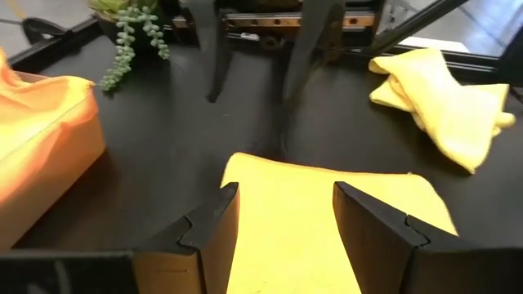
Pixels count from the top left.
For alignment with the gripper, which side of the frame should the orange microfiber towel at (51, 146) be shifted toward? right
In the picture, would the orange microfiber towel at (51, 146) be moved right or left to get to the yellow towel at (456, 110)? right
